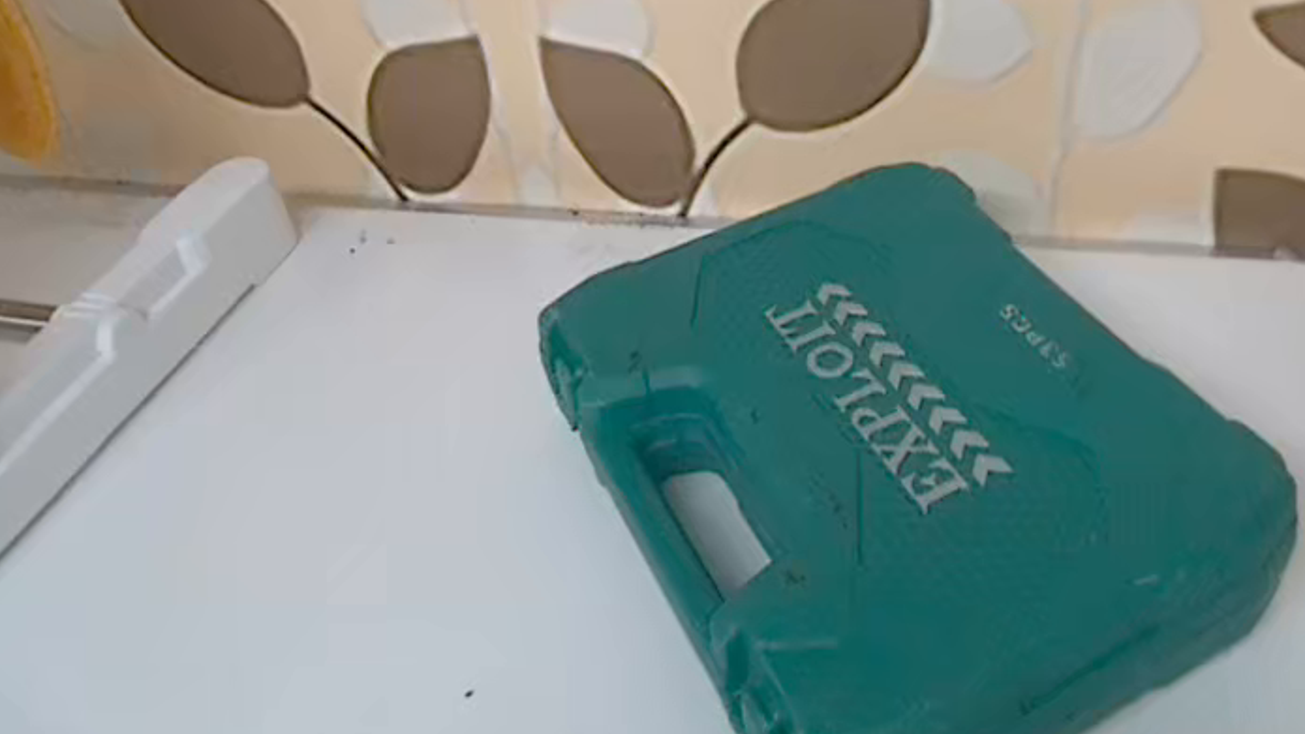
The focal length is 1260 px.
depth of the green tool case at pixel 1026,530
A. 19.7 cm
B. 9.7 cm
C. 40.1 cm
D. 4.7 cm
C. 40.1 cm
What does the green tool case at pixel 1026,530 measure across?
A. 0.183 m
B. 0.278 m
A. 0.183 m
